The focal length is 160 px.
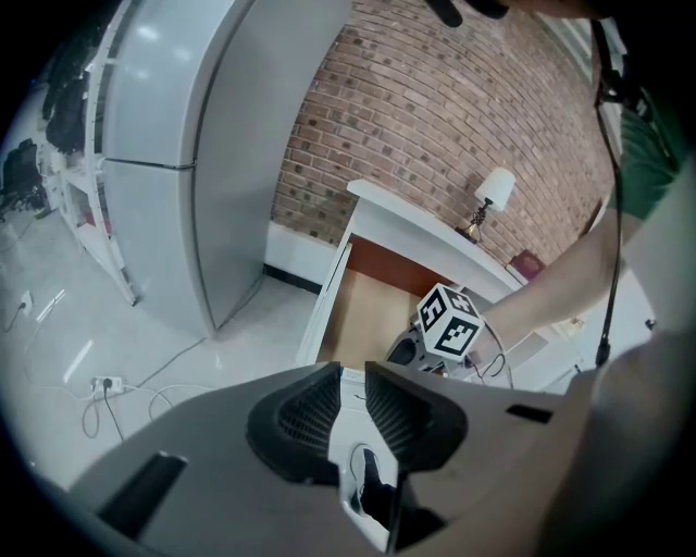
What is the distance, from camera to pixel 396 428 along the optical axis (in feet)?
0.22

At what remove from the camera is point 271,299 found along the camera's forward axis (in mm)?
900

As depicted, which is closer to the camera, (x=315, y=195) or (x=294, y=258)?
(x=315, y=195)

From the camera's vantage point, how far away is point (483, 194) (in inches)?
22.22

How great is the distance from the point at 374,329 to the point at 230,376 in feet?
2.08

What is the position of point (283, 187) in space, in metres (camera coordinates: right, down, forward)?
(-0.348, -0.480, 0.762)

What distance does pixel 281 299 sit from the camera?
3.055 feet

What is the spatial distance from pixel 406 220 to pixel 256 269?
34.68 inches

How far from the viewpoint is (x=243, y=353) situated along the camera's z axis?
62.8 cm

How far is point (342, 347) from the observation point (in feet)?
1.20

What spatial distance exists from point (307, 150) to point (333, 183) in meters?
0.21

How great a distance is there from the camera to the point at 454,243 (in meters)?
0.26

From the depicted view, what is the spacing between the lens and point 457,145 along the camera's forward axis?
563 millimetres

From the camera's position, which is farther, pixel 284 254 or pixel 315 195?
pixel 284 254

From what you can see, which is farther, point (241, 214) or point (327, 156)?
point (327, 156)

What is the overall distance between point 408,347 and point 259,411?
0.962ft

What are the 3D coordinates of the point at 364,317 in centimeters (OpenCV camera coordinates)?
(4.1, 10.1, 41.8)
